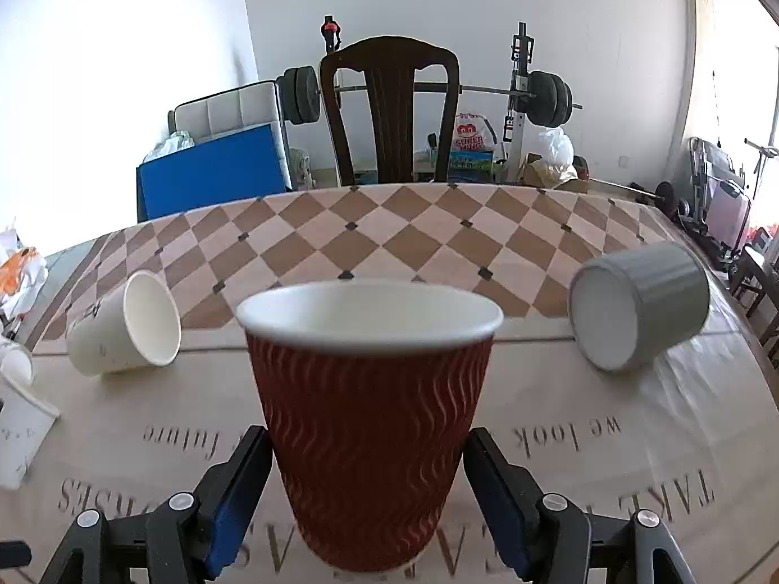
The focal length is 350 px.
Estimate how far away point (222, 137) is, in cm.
83.8
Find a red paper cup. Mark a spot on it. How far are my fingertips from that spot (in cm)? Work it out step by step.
Where the fingertips would meet: pixel (369, 438), depth ≈ 12.9 cm
Red paper cup: pixel (370, 373), depth ≈ 7.6 cm
Forward = object depth - fingertip depth = 7.6 - 12.9 = -5.3 cm
Right of the fingertips ≈ 0.0 cm
Down from the fingertips ≈ -3.0 cm
Straight-line distance = √(forward² + right² + down²) = √((-5.3)² + 0.0² + (-3.0)²) = 6.1 cm
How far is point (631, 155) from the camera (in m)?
1.71
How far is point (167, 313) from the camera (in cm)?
25.1
